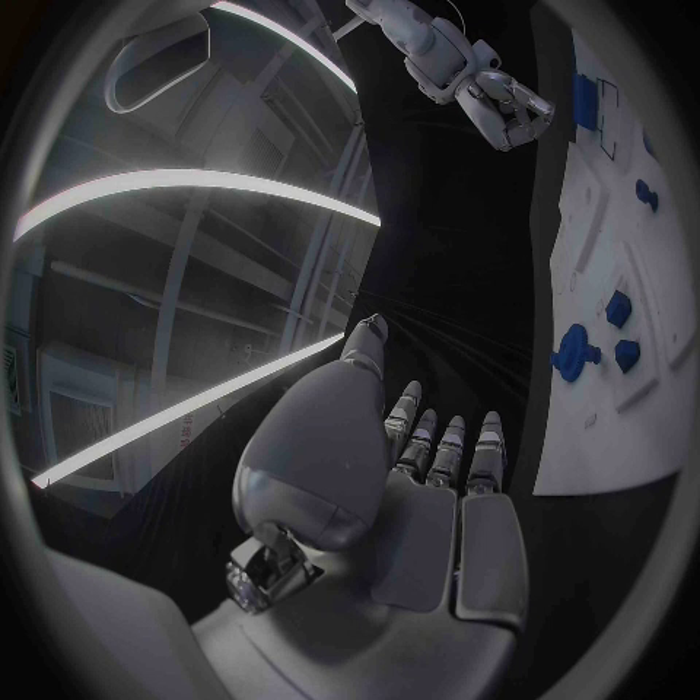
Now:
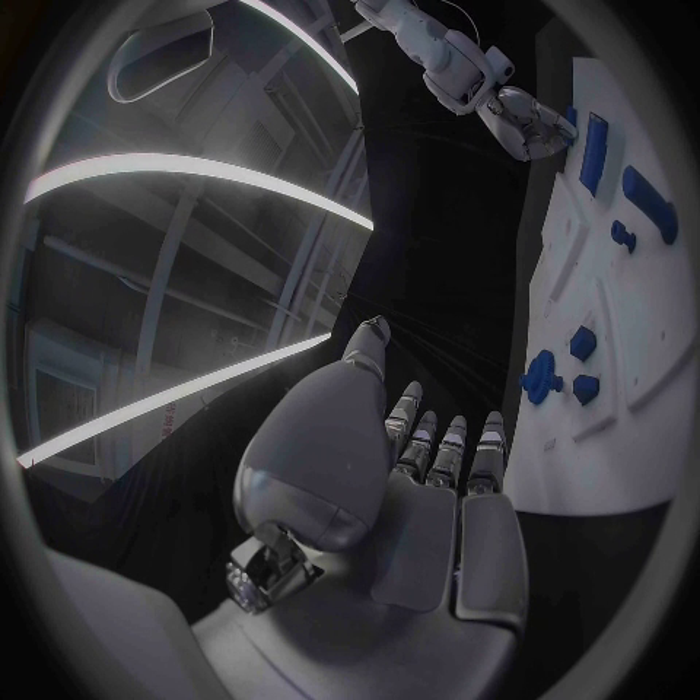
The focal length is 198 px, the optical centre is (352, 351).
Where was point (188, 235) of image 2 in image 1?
[196, 248]
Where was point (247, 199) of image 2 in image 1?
[252, 207]
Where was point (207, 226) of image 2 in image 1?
[214, 238]
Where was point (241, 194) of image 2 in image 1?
[246, 203]
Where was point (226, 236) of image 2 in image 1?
[234, 246]
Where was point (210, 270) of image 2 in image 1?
[220, 280]
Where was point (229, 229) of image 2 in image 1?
[236, 238]
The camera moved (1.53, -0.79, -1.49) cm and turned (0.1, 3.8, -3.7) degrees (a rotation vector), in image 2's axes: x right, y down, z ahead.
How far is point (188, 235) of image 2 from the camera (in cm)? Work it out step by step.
In image 1: (196, 248)
Lens distortion: too large to triangulate
Depth by eye ≈ 153.1 cm
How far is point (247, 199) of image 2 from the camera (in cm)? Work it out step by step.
In image 1: (252, 207)
Lens distortion: too large to triangulate
Depth by eye ≈ 199.5 cm
